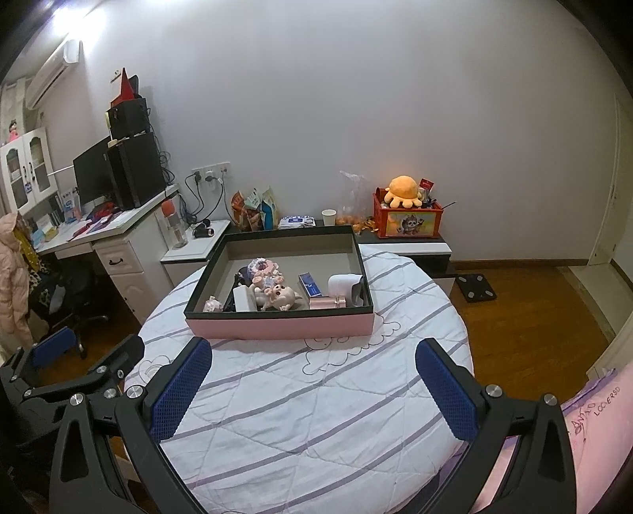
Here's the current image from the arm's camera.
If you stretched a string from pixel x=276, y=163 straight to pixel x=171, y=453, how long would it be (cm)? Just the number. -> 126.3
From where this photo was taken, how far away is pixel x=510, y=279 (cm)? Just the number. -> 137.4
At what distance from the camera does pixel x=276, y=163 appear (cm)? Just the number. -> 118.5
